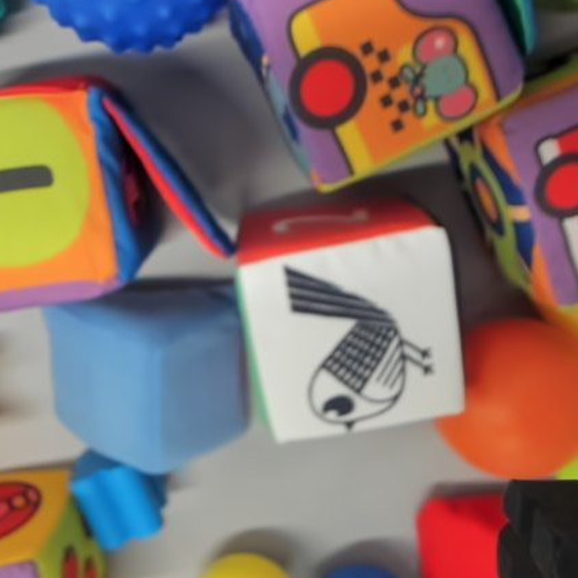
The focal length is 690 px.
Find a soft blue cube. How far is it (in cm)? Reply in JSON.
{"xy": [149, 362], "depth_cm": 30.0}
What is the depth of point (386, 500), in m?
0.375
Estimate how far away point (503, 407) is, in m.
0.292
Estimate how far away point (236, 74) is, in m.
0.309
